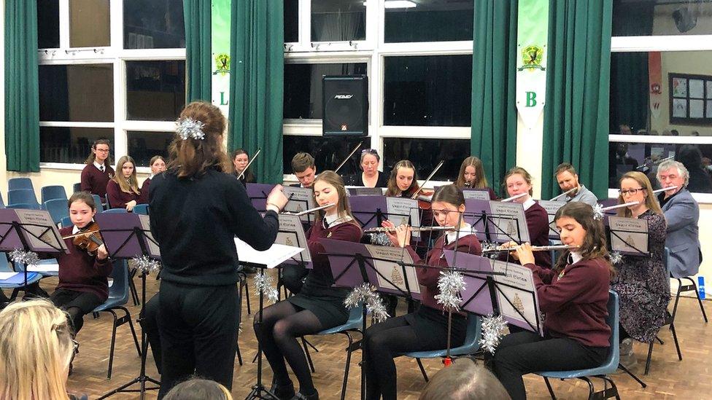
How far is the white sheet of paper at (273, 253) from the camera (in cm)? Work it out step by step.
Endpoints: (234, 239), (303, 249)
Physical span ≈ 32.1 cm
Span in pixels = √((303 - 234)² + (249 - 239)²) = 70 px
Focal length ≈ 700 px
Distance = focal length · physical span / span in pixels = 700 · 32.1 / 70 = 321.0 cm
